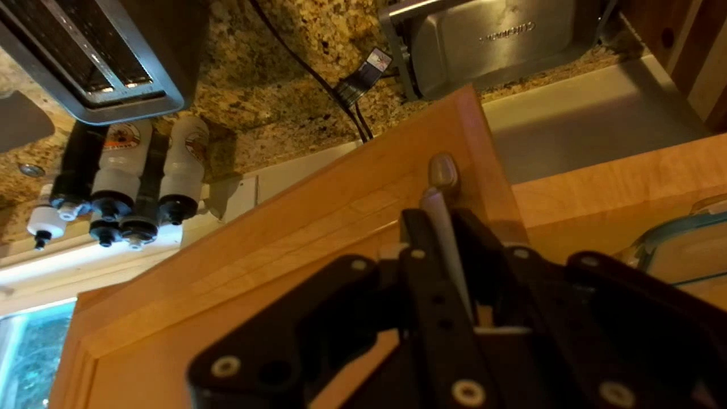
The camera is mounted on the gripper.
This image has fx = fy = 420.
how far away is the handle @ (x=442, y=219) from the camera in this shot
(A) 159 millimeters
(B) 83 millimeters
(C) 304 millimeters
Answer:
(A)
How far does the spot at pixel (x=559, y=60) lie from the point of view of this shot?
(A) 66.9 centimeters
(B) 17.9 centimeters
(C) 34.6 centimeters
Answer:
(A)
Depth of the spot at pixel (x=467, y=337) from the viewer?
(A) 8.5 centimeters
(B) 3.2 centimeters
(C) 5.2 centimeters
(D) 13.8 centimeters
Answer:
(A)
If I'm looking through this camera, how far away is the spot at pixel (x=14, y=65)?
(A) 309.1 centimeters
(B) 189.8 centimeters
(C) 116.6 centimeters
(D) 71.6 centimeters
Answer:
(D)
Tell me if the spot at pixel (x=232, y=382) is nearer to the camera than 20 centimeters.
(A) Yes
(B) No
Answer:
(A)
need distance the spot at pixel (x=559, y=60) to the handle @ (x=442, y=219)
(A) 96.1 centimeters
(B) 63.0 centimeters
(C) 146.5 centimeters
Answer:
(B)
